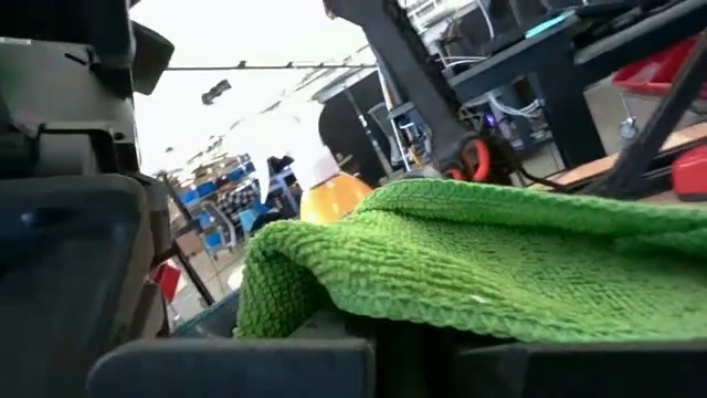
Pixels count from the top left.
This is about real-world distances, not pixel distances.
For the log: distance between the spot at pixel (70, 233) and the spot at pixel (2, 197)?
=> About 1.6 cm
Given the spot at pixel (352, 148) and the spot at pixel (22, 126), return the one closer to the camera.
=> The spot at pixel (22, 126)
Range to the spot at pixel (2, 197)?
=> About 8.3 cm
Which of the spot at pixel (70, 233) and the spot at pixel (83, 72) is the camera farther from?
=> The spot at pixel (83, 72)
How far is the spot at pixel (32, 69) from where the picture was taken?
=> About 11.1 cm
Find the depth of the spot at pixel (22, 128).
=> About 8.8 cm
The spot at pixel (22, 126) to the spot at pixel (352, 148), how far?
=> About 504.7 cm
